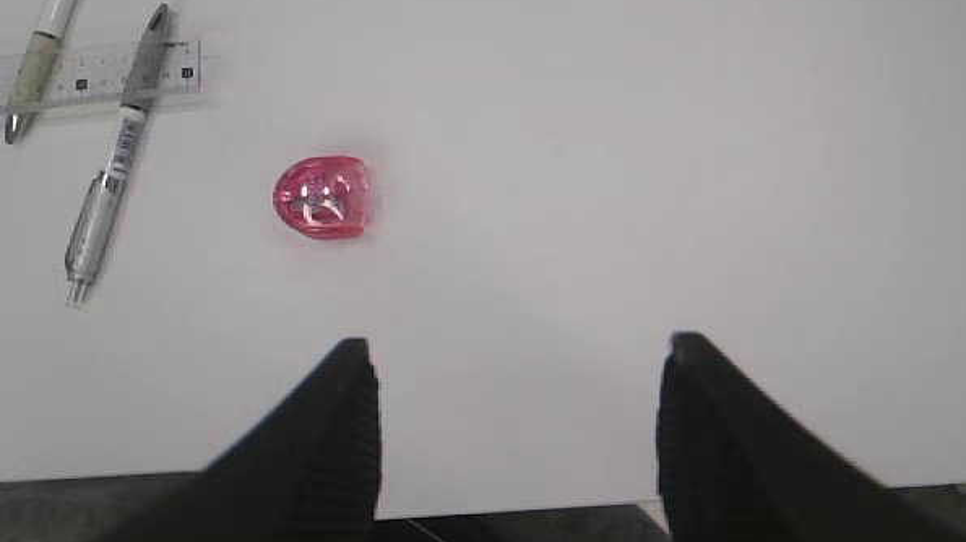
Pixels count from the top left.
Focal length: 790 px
Operator: How far sideways must you move the gripper to be aligned with the ruler at pixel <88, 75> in millimetres? A rough figure will do.
Robot: 197 millimeters left
Operator: how far do I still have to push forward to be even with the ruler at pixel <88, 75>
Use millimetres. A rough figure will do.
Robot: 276 millimeters
